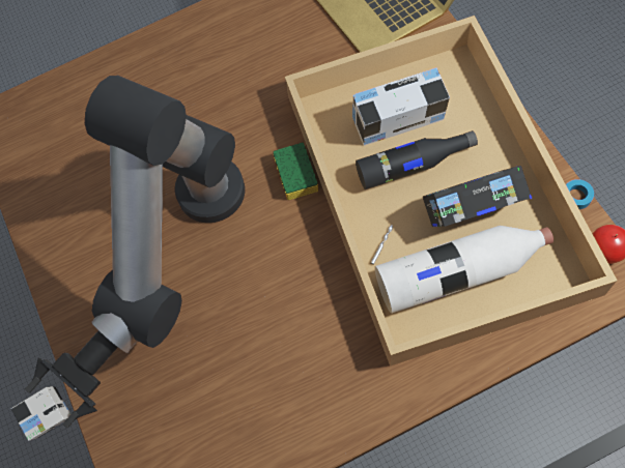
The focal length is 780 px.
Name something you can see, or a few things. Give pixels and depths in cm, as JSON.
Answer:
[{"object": "box", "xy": [477, 197], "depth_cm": 139.1}, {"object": "bottle", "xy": [457, 265], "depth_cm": 135.9}]

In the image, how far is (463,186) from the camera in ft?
4.56

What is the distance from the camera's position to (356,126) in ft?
5.20

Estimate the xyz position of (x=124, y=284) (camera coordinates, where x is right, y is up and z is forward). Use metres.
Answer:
(-0.305, -0.082, 1.258)

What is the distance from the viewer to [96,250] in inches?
59.75

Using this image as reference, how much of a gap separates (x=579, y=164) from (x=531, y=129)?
111.5 centimetres

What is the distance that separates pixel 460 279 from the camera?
1.36 meters

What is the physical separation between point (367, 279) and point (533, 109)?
1.45 meters

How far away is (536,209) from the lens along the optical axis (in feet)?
4.87

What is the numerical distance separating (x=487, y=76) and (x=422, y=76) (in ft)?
0.54

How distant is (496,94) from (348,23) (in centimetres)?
35.4

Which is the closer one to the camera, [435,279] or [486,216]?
[435,279]

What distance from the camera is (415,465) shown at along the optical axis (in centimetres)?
216.5

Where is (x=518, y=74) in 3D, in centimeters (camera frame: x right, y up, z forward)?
(68.8, 53.5, 265.0)

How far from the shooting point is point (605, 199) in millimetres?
2445

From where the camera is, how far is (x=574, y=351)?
226.3 centimetres

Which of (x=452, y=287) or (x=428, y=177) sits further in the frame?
(x=428, y=177)
